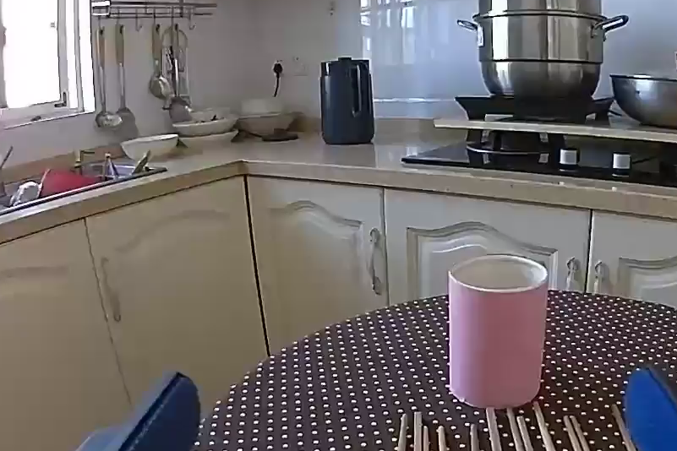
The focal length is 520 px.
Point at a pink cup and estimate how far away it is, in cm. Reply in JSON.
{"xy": [497, 296], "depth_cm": 38.6}
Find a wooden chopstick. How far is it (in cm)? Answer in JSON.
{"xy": [403, 437], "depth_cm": 37.9}
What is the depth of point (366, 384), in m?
0.460
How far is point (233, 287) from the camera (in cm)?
123.6
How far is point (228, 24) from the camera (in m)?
1.726
